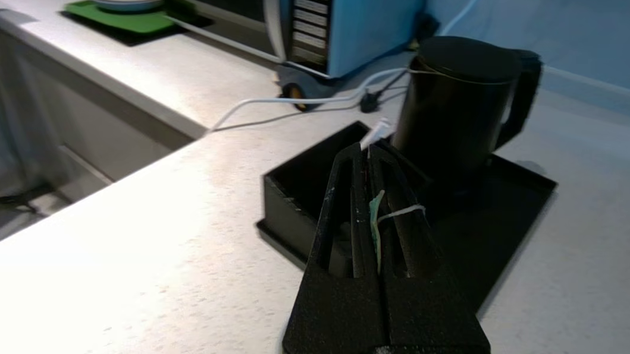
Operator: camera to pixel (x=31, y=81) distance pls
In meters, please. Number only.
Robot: 1.132
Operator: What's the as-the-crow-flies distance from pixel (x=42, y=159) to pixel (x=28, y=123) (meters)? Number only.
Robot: 0.169
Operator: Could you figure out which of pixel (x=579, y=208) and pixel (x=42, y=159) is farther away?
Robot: pixel (x=42, y=159)
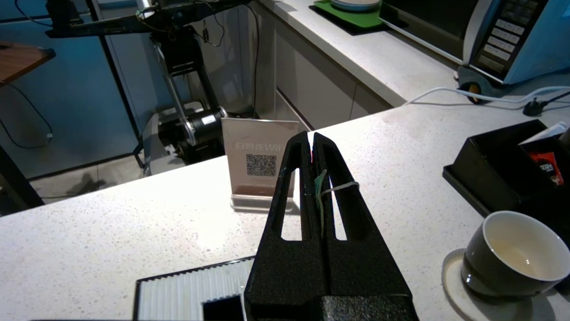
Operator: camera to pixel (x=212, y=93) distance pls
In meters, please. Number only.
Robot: 1.328
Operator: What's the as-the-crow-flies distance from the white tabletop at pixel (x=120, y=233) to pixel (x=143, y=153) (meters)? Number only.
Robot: 1.255
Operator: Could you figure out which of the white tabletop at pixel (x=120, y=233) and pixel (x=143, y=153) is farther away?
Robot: pixel (x=143, y=153)
